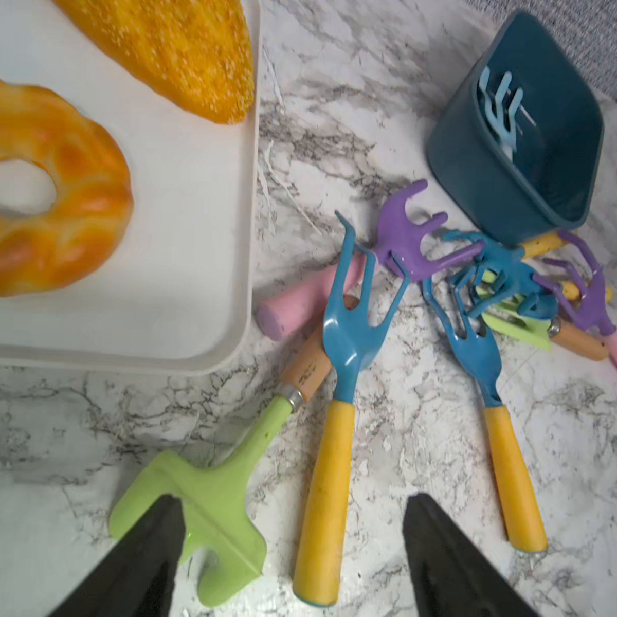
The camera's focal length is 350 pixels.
Does the green rake at (212, 485) come before or after the image centre in a right-to-left scan?
after
If I poke the right side of the seeded loaf at (180, 48), as seen in the image, does it move closer to the blue rake at (340, 384)?
no
To bring the green rake at (212, 485) toward the blue rake at (340, 384), should the gripper drag it leftward in the image?
no
Sliding the white tray at (158, 357) straight sideways out of the frame, which way is the shorter trip, right or left?
left
When packing items in order from the camera's right side to its left side, would the gripper be packed after the seeded loaf at (180, 48)?
no
